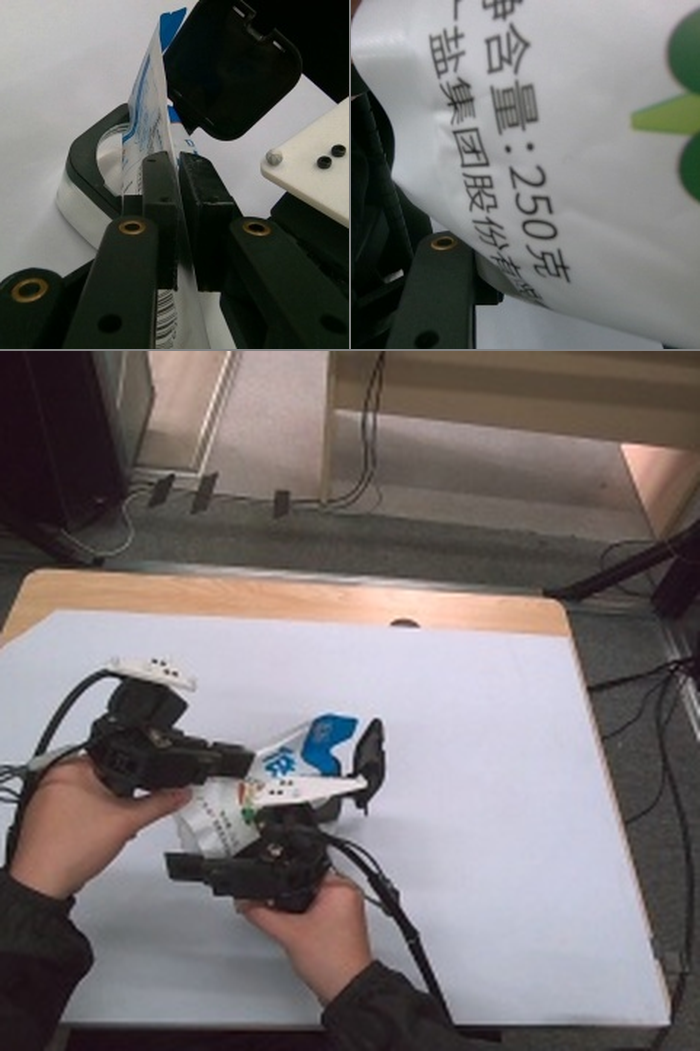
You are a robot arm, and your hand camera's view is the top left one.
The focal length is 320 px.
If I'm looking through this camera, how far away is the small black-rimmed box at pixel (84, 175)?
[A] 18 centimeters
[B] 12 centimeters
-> [A]
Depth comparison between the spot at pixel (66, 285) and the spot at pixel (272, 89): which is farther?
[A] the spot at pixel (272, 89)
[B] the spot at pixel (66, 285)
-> [A]
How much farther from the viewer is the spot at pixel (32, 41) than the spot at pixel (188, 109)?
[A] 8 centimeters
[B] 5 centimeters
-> [A]
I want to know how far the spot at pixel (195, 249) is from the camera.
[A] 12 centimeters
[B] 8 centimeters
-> [B]
